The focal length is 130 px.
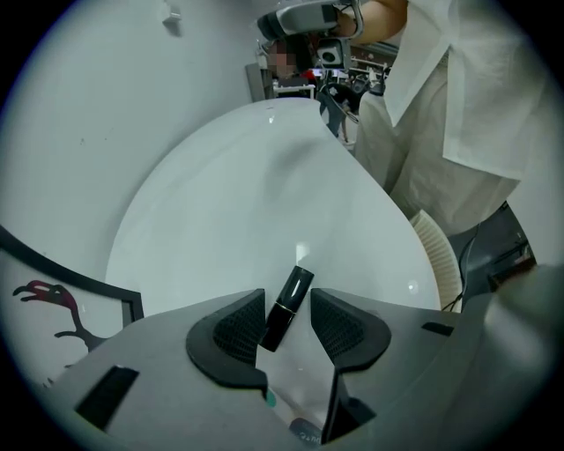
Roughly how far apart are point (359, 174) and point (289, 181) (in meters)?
0.119

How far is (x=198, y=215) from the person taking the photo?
0.186 m

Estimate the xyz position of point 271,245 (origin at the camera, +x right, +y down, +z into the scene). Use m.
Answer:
(-0.016, 0.023, 0.152)

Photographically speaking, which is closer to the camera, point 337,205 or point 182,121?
point 337,205

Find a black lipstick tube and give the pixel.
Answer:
(285, 313)

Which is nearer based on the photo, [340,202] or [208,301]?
[208,301]

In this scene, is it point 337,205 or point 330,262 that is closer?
point 330,262

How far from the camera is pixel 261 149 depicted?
0.265 metres

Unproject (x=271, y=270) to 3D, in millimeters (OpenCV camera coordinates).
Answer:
(-15, 48, 137)

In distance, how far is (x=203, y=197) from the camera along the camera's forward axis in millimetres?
204

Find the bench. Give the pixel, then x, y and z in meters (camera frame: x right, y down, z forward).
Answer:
[247,203], at (-0.056, -0.031, 0.187)

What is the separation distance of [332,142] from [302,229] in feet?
0.771

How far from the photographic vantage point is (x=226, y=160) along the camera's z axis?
0.844 feet

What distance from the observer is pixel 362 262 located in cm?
13.2

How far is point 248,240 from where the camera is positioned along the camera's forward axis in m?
0.157

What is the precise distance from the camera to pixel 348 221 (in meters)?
0.159

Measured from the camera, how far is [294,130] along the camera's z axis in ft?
1.000

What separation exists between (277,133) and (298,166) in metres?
0.164

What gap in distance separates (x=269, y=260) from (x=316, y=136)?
30.5cm
